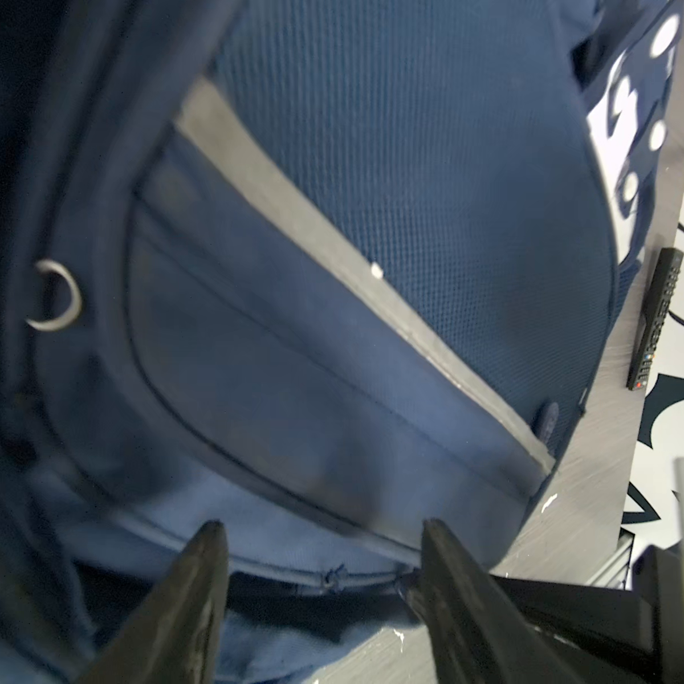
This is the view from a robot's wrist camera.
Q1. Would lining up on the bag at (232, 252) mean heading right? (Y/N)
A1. N

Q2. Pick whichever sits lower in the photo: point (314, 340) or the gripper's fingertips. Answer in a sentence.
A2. The gripper's fingertips are lower in the photo.

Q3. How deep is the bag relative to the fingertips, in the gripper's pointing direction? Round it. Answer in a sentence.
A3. Along where the gripper points, the separation between its tips and the bag is 2 cm.

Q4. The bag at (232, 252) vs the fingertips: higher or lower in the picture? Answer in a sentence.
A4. The bag at (232, 252) is higher in the picture.

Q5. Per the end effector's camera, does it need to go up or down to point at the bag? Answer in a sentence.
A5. In image space, the end effector points at the bag after moving up.

